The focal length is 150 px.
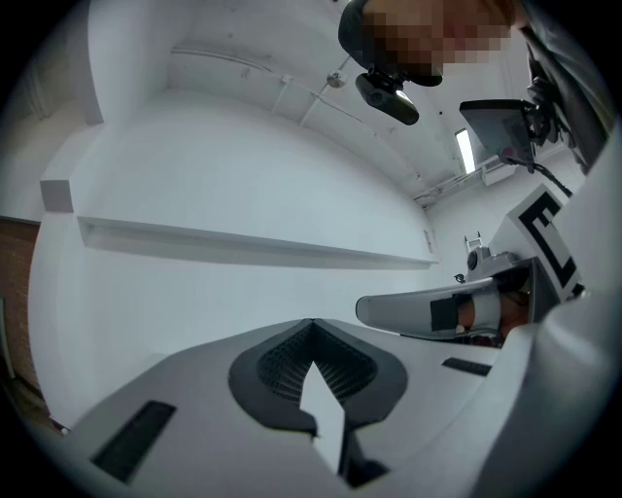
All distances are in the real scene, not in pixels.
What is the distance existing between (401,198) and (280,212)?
2538 millimetres

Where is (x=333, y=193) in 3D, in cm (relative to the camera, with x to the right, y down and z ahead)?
(23.1, -55.1, 140.0)

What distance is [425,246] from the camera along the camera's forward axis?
245.6 centimetres

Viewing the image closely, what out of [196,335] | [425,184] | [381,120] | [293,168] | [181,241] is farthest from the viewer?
[425,184]

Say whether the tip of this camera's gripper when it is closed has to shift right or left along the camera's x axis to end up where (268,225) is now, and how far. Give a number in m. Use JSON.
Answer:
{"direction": "left", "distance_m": 0.287}

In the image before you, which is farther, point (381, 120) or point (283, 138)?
point (381, 120)

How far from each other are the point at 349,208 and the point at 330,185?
1.002ft

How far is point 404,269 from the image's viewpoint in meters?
2.060

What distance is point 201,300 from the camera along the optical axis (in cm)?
74.2

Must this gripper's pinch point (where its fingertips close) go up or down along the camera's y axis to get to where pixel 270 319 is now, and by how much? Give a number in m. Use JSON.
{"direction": "down", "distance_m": 0.436}

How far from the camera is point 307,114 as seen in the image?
53.81 inches

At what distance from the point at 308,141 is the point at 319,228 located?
1129 millimetres

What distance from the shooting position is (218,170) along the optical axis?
84.9 cm

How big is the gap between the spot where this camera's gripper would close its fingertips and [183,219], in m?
0.944

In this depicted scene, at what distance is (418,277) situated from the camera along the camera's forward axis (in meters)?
2.283

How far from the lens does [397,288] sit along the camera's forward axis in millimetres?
1807

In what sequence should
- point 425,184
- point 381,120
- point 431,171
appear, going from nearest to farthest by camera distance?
1. point 381,120
2. point 431,171
3. point 425,184

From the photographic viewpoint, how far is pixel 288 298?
3.403 feet

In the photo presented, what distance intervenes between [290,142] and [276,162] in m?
0.408

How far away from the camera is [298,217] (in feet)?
3.578

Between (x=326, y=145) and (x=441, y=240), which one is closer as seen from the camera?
(x=326, y=145)

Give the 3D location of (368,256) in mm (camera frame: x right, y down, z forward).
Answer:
(651, 91, 1574)

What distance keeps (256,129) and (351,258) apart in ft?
5.255

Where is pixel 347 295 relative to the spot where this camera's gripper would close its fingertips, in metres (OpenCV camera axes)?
(0.340, 0.392, 1.217)

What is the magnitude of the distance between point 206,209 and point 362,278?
148.6 centimetres

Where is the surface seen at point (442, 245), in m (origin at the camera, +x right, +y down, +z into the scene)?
(3.195, -0.063, 2.842)

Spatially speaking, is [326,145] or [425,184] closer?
[326,145]
